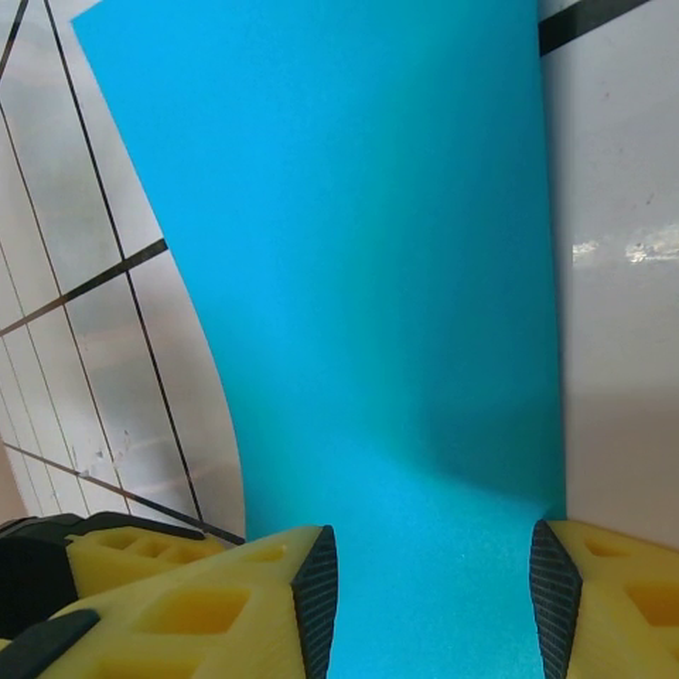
- Where is the teal sheet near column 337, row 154 left-right relative to the gripper fingers, and how far, in mm? No need to be exact. Number only. Count right as positive.
= -18
- From the fingertips, how far forward (along the gripper axis) is the teal sheet, in mm? No need to be exact. Number only.
= 39
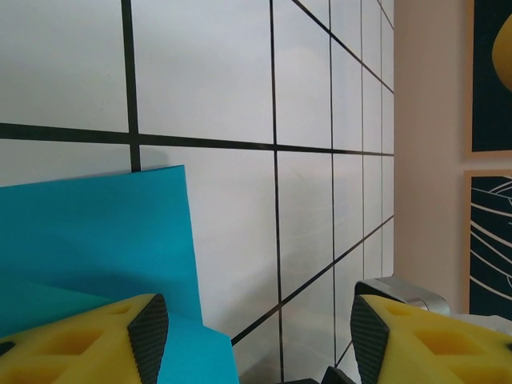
- Where is the layered teal paper near column 98, row 238 left-right relative to the gripper fingers, and how far, in mm? No need to be exact. Number only. Positive means right.
= -51
- From the fingertips, how far forward (along the gripper axis) is the layered teal paper near column 98, row 238, in mm? No need to be exact. Number only.
= 15
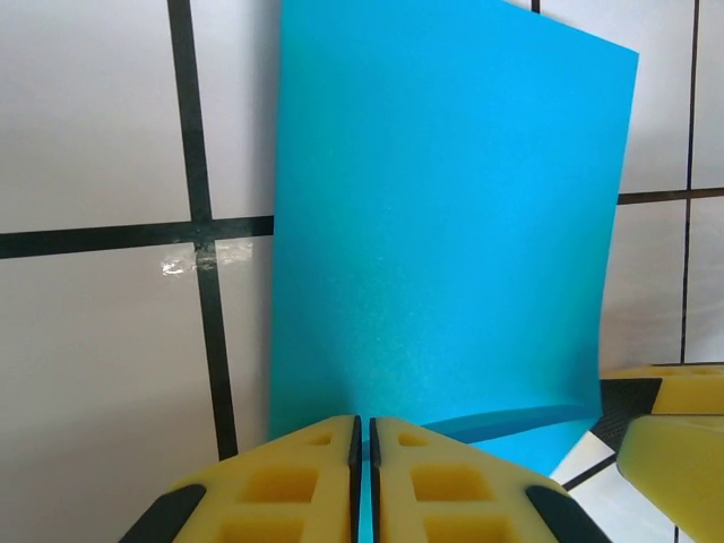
- Where is the teal paper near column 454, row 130 left-right relative to the gripper fingers, and how far, in mm? No need to be exact. Number only. Use signs: + is right.
= 20
- From the fingertips, how far forward (along the gripper axis) is the teal paper, in mm? No need to be exact. Number only.
= 36
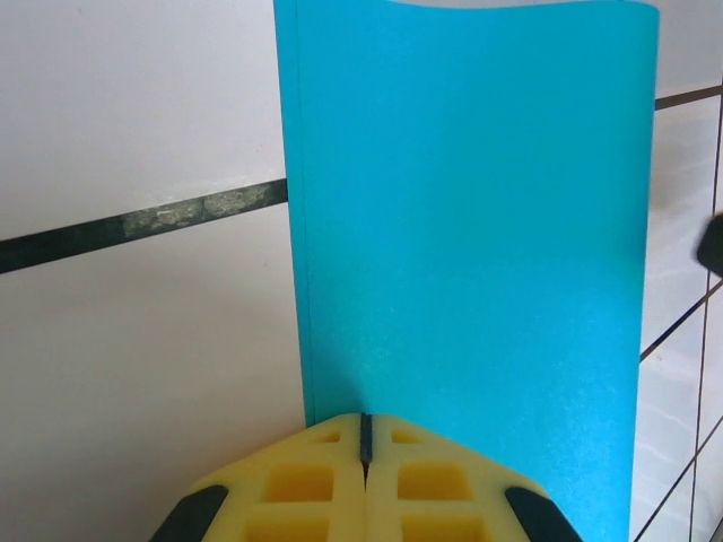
- Where is the teal sheet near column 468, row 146 left-right relative to the gripper fingers, and how far, in mm? No need to be exact. Number only. Positive means right.
= 24
- From the fingertips, how far forward (along the gripper axis) is the teal sheet, in mm? No need to be exact. Number only.
= 37
